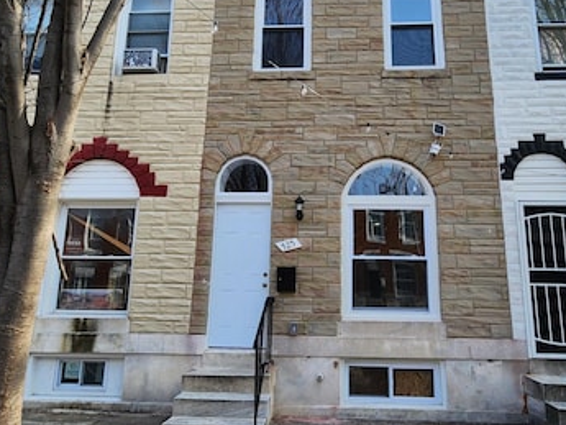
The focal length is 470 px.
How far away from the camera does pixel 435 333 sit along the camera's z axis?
6.46 metres

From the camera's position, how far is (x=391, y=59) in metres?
7.61

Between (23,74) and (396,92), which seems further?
(396,92)

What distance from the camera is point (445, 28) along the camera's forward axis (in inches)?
297

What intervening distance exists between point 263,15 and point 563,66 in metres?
4.97

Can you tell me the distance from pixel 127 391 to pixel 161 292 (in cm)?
142

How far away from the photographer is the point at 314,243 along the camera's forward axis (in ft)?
22.6

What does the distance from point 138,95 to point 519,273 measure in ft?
21.1

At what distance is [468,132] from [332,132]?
208 cm

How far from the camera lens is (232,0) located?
7.95 m

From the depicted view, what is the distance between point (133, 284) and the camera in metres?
7.01

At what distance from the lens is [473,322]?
6461 mm

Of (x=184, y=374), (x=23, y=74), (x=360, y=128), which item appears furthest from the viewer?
(x=360, y=128)

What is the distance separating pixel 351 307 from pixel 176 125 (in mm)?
3925

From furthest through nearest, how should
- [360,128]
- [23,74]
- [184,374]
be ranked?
[360,128]
[184,374]
[23,74]

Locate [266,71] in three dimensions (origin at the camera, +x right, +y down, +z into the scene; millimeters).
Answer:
(-260, -2286, 7613)

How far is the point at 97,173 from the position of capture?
7.48 meters

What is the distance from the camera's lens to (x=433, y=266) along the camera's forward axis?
677 cm

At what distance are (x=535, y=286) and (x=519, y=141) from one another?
2.16 meters

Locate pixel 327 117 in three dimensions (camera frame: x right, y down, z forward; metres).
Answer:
(0.70, -1.49, 7.34)

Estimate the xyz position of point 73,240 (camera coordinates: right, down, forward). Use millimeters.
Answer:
(-3301, 440, 7481)

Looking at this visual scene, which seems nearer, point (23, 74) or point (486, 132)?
point (23, 74)

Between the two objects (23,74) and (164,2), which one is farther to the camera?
(164,2)
